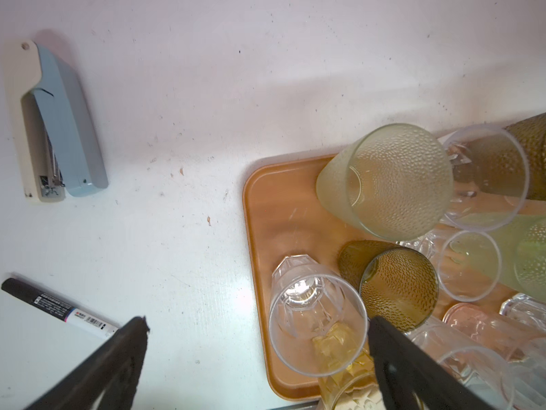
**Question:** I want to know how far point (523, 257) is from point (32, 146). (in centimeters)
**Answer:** 47.6 cm

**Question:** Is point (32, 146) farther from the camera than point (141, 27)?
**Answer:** No

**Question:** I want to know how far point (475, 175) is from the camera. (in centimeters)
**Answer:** 24.6 cm

